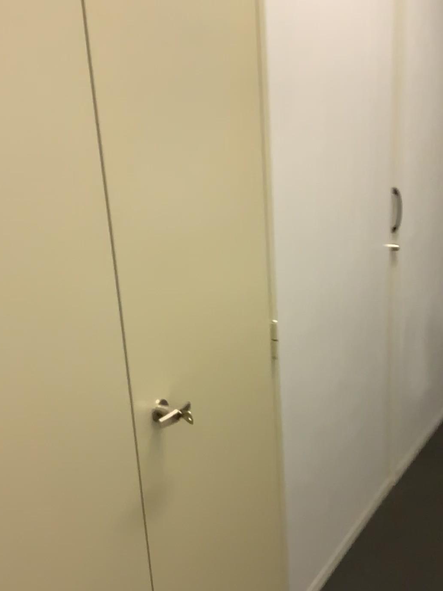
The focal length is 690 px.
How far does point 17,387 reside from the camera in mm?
943

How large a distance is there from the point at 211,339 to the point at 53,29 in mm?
626

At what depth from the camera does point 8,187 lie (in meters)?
0.90

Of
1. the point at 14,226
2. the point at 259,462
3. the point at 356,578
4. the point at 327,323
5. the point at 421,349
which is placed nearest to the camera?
the point at 14,226

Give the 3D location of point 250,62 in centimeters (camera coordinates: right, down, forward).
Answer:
(5, -45, 133)

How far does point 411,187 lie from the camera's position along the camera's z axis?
2.47m

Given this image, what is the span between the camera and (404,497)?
8.33ft

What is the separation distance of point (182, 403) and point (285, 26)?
2.95 feet

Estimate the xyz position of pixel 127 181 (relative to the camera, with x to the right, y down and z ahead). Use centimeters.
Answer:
(-15, -18, 109)

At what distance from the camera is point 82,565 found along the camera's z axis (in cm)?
109

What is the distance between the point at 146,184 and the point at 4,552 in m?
0.59

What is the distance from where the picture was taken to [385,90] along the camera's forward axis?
7.06ft

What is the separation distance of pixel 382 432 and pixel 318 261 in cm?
95

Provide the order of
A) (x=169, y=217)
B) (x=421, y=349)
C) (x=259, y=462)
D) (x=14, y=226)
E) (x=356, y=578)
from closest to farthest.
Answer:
1. (x=14, y=226)
2. (x=169, y=217)
3. (x=259, y=462)
4. (x=356, y=578)
5. (x=421, y=349)

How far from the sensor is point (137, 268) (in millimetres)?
1130

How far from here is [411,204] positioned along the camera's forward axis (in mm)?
2486

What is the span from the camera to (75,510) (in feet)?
3.49

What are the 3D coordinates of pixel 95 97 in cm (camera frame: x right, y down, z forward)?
(-18, -29, 101)

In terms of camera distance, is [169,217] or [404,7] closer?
[169,217]

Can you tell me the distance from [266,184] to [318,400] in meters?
0.77

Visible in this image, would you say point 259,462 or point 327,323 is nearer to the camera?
point 259,462

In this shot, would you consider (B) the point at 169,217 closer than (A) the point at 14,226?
No

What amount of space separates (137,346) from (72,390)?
16 centimetres
